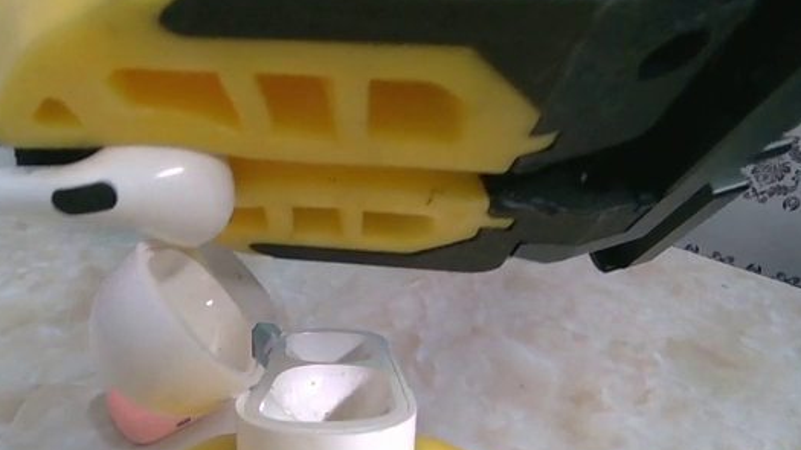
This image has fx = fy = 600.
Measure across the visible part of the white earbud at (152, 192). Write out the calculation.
Physical size ≈ 2.7 cm
Opposite edges: (13, 168), (233, 206)
Size in the image = √((233 − 13)² + (206 − 168)²) = 223 px
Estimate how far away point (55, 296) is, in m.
0.430
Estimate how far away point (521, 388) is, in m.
0.393
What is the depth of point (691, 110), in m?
0.063
